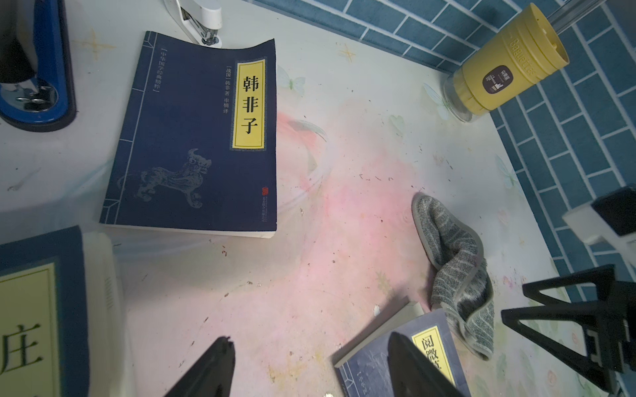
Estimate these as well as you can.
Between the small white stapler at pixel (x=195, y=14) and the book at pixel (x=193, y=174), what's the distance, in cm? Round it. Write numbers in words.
fifteen centimetres
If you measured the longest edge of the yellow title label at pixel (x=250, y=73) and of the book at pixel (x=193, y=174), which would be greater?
the book
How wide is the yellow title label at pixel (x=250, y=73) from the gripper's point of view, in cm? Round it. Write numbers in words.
three centimetres
